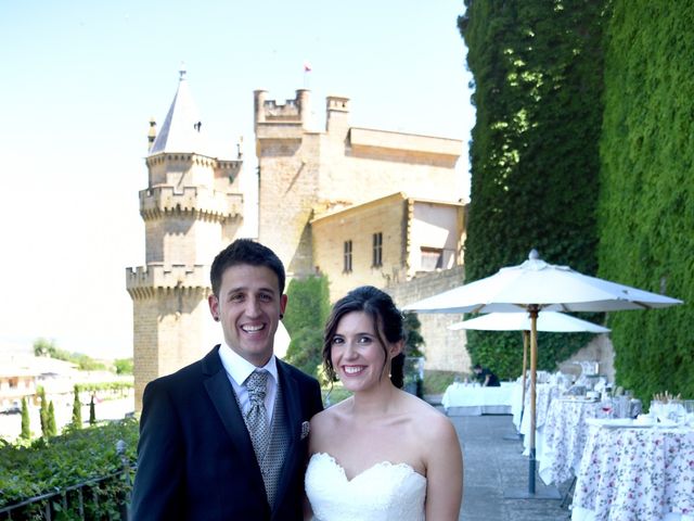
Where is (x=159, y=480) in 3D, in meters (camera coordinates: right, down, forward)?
(-0.48, 0.57, 2.02)

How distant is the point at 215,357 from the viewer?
2258mm

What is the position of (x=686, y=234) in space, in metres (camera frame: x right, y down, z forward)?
(4.32, -0.32, 9.91)

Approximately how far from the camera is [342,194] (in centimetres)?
3984

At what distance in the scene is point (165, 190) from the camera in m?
39.3

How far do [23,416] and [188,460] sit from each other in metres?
34.0

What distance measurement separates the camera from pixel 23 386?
63.8 metres

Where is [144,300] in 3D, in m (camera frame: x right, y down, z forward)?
(-10.20, 2.00, 39.28)

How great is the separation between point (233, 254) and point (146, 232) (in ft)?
131

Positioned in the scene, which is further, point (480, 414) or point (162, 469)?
point (480, 414)

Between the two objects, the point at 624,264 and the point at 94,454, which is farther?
the point at 624,264

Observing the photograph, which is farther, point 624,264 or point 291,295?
point 291,295

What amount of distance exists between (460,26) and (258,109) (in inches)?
825

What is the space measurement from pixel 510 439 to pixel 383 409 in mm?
9232

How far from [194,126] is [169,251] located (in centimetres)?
719

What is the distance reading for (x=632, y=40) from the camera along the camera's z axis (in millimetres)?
13320

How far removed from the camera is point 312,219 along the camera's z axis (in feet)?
126

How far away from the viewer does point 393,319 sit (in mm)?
2512

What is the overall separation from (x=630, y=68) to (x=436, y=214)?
56.3 feet

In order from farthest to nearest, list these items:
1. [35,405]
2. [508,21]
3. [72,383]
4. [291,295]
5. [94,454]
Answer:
1. [72,383]
2. [35,405]
3. [291,295]
4. [508,21]
5. [94,454]

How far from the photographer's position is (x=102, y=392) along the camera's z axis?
239 feet

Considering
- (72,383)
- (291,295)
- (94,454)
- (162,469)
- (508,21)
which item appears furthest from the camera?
(72,383)

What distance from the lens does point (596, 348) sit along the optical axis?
52.0 feet
